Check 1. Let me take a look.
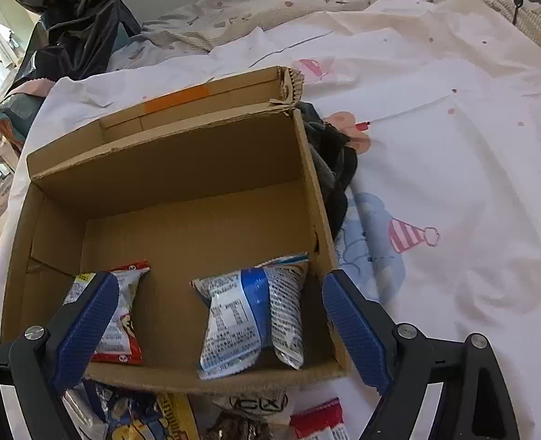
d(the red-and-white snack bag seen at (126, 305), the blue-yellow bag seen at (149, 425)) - 111 millimeters
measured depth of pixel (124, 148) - 206 millimeters
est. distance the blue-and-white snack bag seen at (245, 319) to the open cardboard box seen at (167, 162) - 146 millimeters
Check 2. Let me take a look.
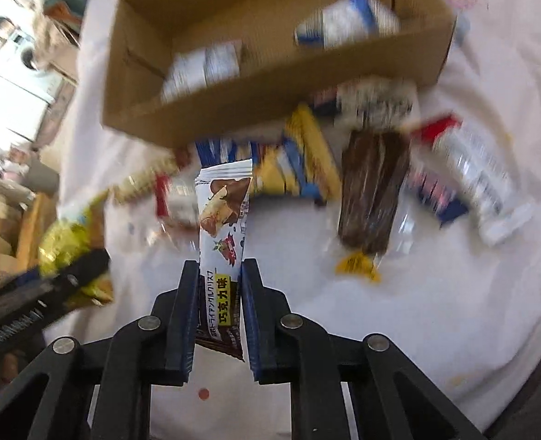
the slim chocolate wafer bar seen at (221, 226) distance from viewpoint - 113 millimeters
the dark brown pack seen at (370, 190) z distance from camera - 178 millimeters
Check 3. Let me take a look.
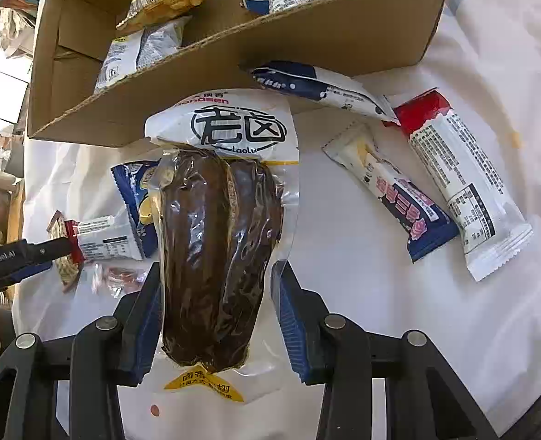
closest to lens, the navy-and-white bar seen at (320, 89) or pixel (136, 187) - the navy-and-white bar seen at (320, 89)
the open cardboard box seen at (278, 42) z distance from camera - 111 millimeters
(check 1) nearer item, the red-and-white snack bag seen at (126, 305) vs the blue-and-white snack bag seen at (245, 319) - the blue-and-white snack bag
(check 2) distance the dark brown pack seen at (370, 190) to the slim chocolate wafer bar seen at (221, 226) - 110 millimeters
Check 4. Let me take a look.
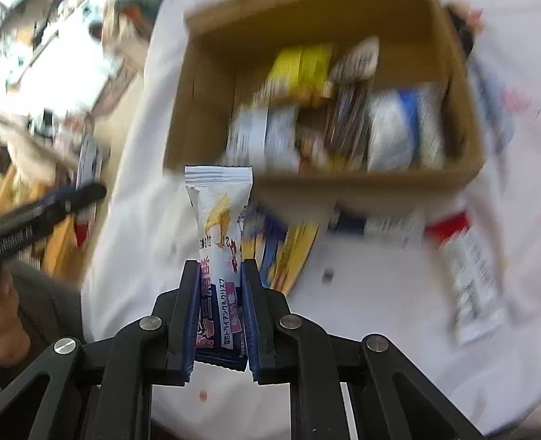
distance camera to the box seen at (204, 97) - 309 millimeters
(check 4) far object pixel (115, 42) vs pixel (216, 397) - pixel (115, 42)
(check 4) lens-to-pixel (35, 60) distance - 1509 millimeters
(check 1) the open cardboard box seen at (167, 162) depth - 231 millimeters
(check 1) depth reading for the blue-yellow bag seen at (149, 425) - 157 millimeters
